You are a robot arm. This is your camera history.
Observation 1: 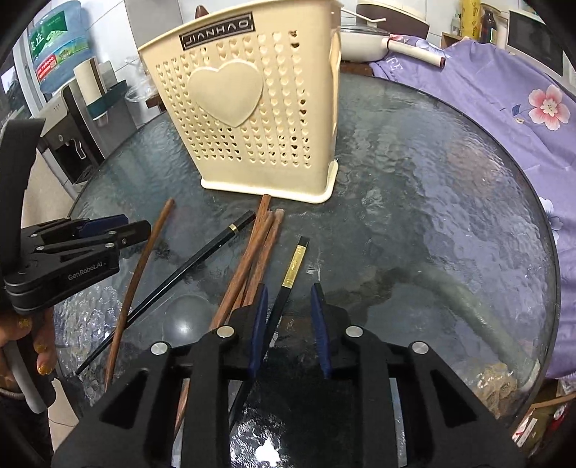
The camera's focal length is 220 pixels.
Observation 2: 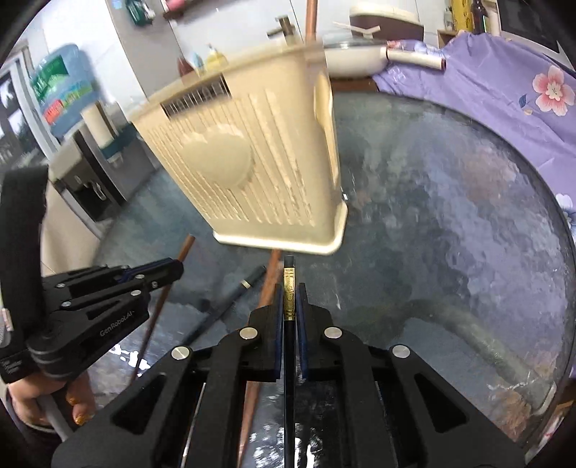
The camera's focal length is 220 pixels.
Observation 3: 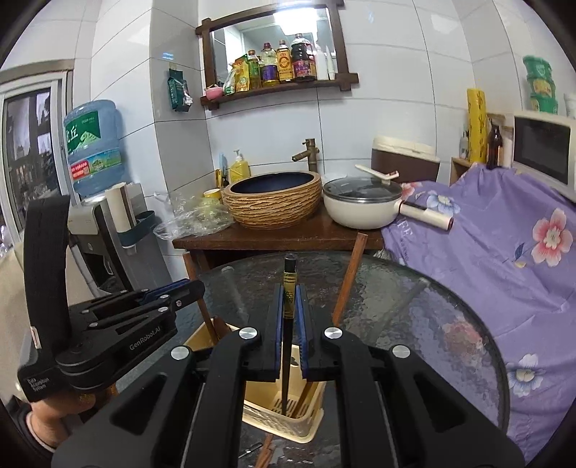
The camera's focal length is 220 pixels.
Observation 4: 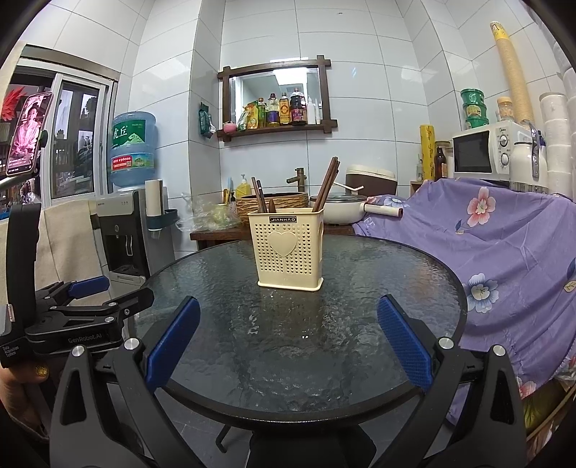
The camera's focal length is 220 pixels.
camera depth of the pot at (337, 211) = 37.9in
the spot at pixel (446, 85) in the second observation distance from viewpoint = 14.9in
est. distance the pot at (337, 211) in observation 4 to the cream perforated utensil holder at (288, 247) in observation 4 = 23.6in
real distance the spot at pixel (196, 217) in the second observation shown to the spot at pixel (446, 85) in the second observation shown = 26.4in
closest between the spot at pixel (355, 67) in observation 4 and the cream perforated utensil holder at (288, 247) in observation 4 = the cream perforated utensil holder at (288, 247) in observation 4
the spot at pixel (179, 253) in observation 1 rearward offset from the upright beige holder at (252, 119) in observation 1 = 1.4in
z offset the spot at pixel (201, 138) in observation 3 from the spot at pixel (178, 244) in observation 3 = 7.0in
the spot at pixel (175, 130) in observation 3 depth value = 31.6in
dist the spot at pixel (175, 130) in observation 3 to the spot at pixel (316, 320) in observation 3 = 39.2in
